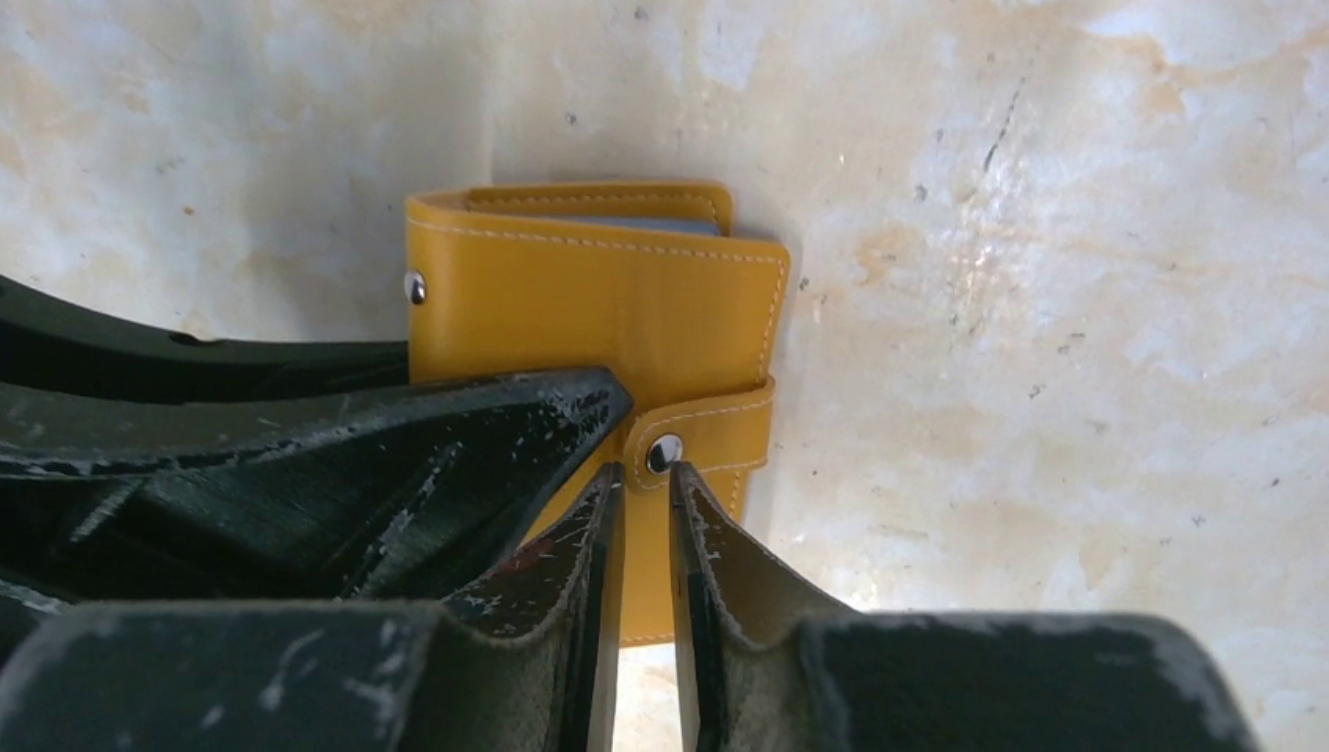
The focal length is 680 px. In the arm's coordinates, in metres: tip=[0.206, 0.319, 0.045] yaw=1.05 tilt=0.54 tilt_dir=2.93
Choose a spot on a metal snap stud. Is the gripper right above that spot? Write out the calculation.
Metal snap stud: pixel (666, 450)
Where the gripper would land: (648, 470)
Gap right in the image: about 0.004 m
Gap up in the image: about 0.003 m
Image right, in the arm's axes = (cos(yaw), sin(yaw)) = (cos(1.05), sin(1.05)) = (0.498, 0.867)
Image up, in the arm's axes = (-sin(yaw), cos(yaw)) = (-0.867, 0.498)
Move = gap right * image right + gap up * image up = 0.004 * (0.498, 0.867) + 0.003 * (-0.867, 0.498) = (-0.001, 0.005) m
New position = tip + move = (0.206, 0.319) + (-0.001, 0.005) = (0.205, 0.324) m
Distance to move = sqrt((-0.001)^2 + 0.005^2) = 0.005 m
Lined up (within 0.02 m)? 0.005 < 0.02, so yes
